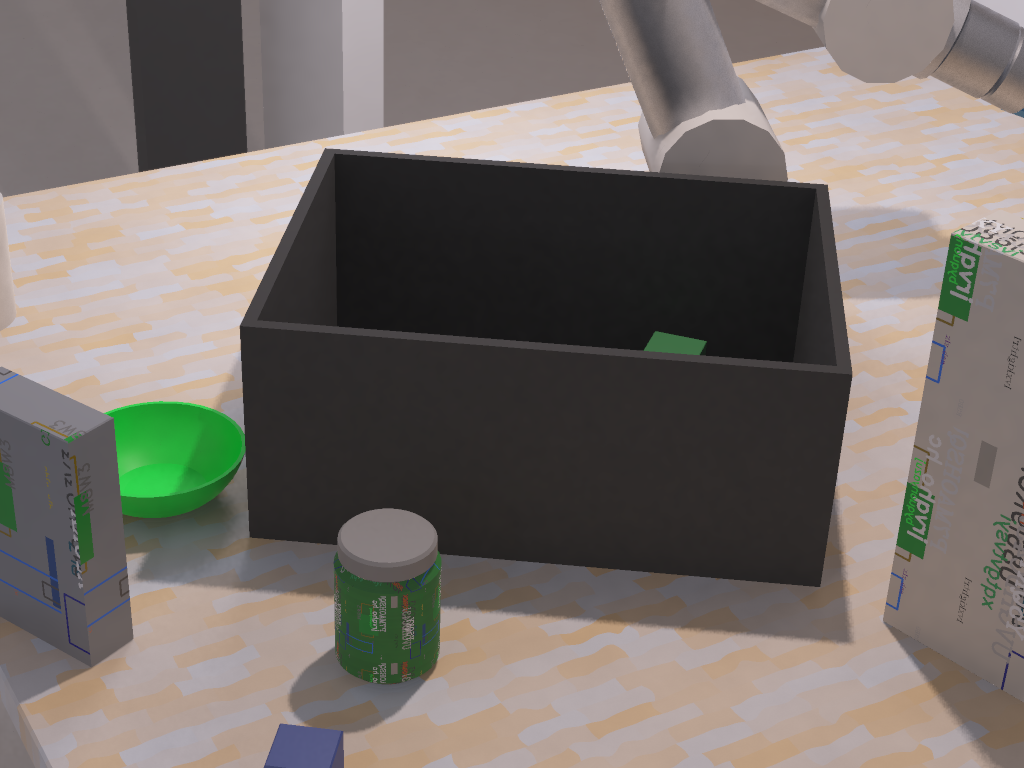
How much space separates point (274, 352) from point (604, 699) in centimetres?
31.3

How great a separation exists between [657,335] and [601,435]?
0.268 m

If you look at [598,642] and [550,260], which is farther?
[550,260]

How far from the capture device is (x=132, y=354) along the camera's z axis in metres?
1.483

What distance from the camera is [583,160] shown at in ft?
6.109

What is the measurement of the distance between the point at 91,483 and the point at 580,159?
896 mm

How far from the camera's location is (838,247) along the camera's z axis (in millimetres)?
1706

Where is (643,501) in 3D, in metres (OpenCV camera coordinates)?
(0.089, 0.080, 1.219)

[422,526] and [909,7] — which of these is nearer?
[422,526]

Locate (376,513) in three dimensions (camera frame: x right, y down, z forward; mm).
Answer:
(-85, 81, 1131)

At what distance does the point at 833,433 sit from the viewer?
1.178 metres

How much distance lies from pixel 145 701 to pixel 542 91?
2942 mm

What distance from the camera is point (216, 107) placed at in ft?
8.570

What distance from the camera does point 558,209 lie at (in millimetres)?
1435

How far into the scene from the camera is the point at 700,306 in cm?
146.7

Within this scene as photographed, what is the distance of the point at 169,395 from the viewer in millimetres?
1429
